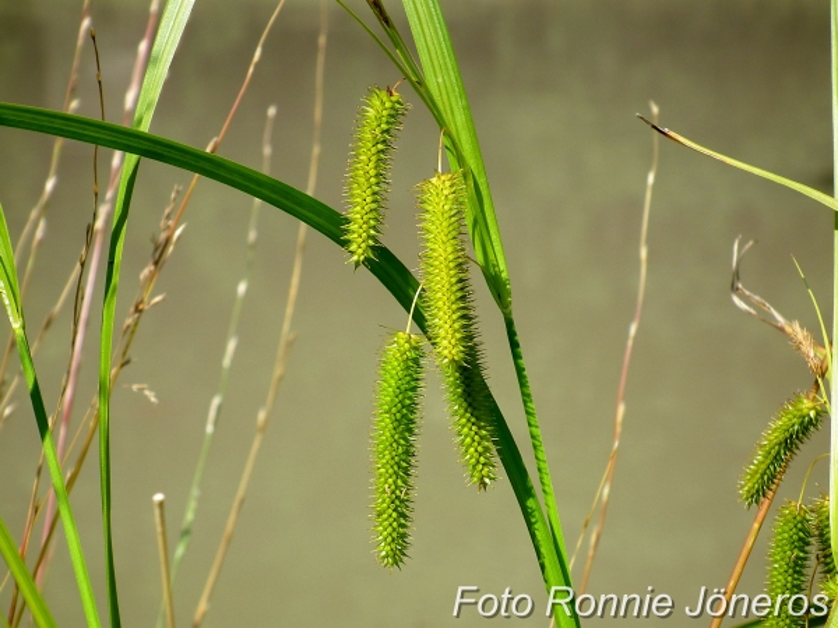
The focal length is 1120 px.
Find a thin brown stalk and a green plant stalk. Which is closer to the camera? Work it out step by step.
Thin brown stalk: pixel (225, 360), depth ~ 29.1 cm
Green plant stalk: pixel (537, 440), depth ~ 20.9 cm
Comparison: 20.9 < 29.1
Closer to the camera: green plant stalk
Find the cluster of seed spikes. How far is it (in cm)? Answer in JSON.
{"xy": [411, 348], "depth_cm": 19.9}
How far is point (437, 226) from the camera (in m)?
0.195
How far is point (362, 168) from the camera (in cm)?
19.6
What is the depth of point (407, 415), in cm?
19.9
